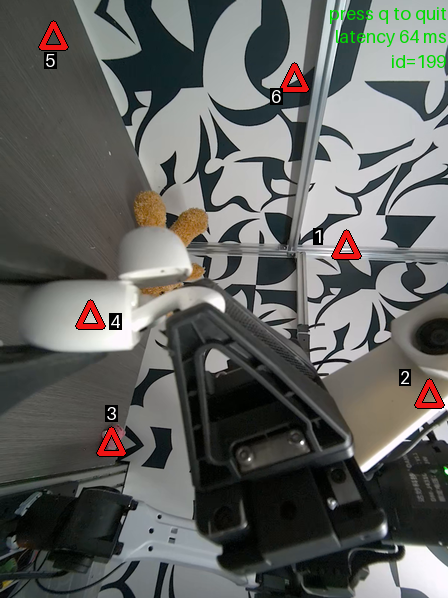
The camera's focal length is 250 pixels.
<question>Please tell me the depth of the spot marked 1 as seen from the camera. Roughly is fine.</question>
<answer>I'd say 0.90 m.</answer>
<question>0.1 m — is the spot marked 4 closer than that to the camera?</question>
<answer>Yes</answer>
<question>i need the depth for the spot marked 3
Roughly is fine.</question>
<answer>It's about 0.54 m away.</answer>
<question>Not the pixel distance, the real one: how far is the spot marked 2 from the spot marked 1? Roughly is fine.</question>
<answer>roughly 0.89 m</answer>
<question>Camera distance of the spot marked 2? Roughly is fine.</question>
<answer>Around 0.11 m.</answer>
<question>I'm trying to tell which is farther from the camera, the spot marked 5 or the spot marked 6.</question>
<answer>My answer is the spot marked 6.</answer>
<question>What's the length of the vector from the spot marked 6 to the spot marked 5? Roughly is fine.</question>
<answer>Approximately 0.40 m.</answer>
